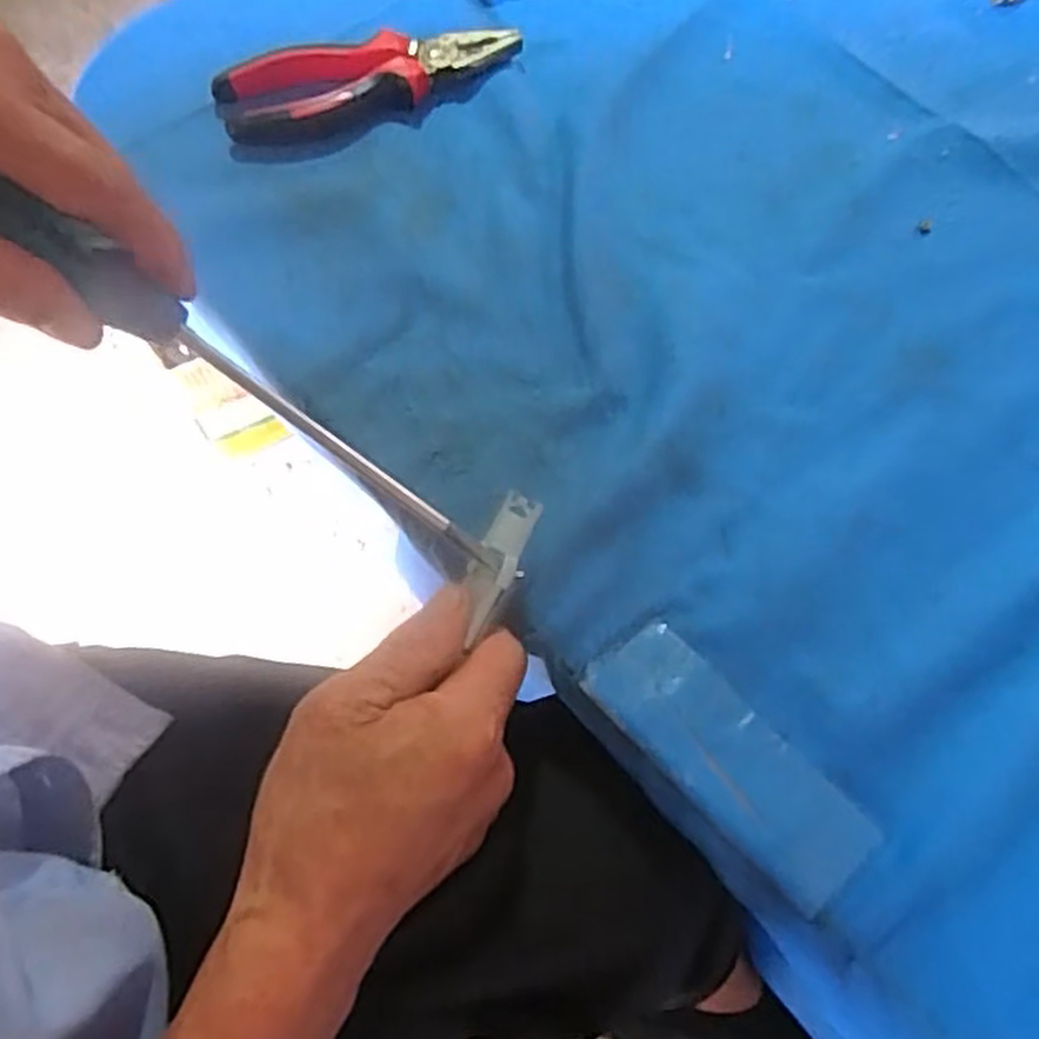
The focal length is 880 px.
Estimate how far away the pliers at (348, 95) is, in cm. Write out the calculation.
Opposite edges: (214, 105), (522, 46)
Actual size across the view: about 16.7 cm
Size in the image = sqrt((522 - 214)^2 + (105 - 46)^2) = 314 px
Depth = focal length * actual size / size in the image = 880 * 16.7 / 314 = 46.8 cm
